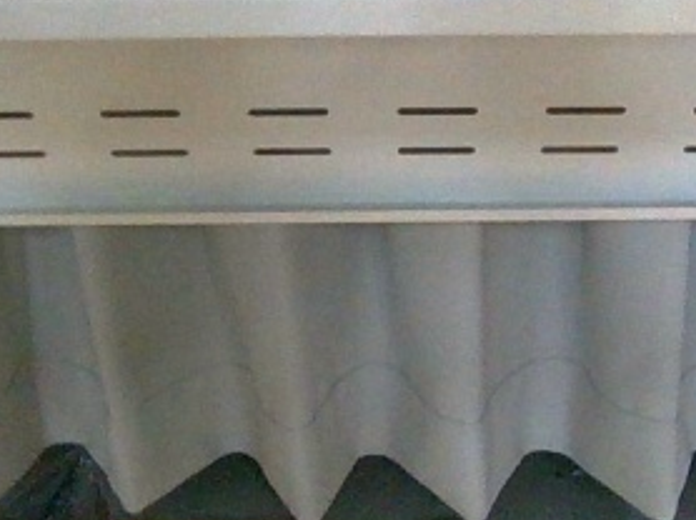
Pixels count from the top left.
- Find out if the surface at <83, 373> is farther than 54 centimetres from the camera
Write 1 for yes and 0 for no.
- 1
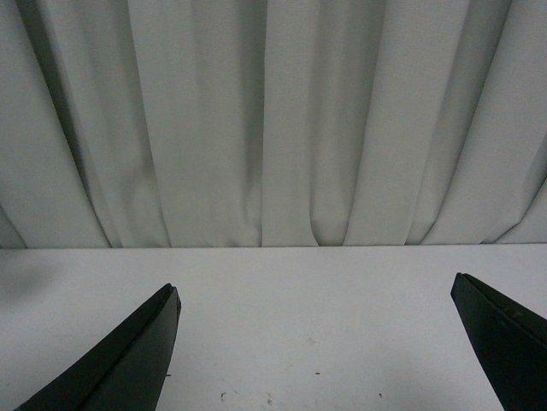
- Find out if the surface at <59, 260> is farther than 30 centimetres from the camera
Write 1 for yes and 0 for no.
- 1
